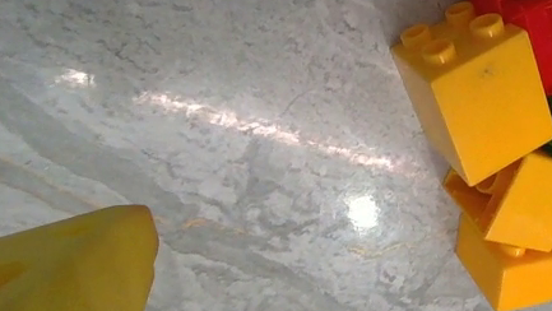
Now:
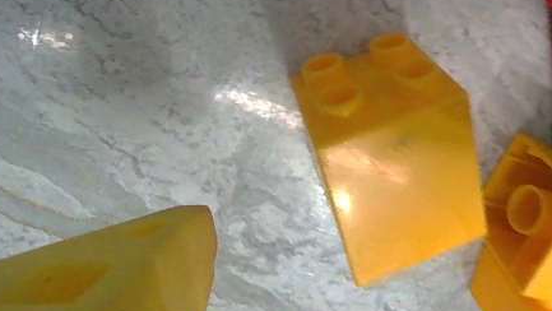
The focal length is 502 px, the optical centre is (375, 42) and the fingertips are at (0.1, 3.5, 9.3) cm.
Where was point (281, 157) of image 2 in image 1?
[281, 153]
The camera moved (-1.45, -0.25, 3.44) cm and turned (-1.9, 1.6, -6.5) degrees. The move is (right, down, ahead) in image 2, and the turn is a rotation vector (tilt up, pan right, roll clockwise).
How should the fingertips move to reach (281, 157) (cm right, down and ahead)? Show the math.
Same point in image 1: (281, 153)
Lens distortion: small
Corrected for the turn = (281, 153) rotated by (1.9, -1.6, 6.5) degrees = (256, 124)
Disparity in y = 124 - 157 = -33 px
Pixels from centre = 124 - 42 = 82 px
Depth = (focal length × move down - pixels from centre × move ahead) / disparity = (502 × (-0.25) - 82 × 3.44) / (-33) = (-125.5 - 282.08) / (-33) = -407.58 / (-33) = 12.4 cm
Right of the camera = (x - centre x) × depth / focal length = (281 - 375) × 12.4 / 502 = -2.3 cm
Down from the camera = (y - centre y) × depth / focal length = (157 - 42) × 12.4 / 502 = 2.8 cm
Offset = (right, down, depth) - fingertips = (-2.3, 2.8, 12.4) - (0.1, 3.5, 9.3) = (-2.4, -0.7, 3.1) cm
Is that point where the fingertips would close? no
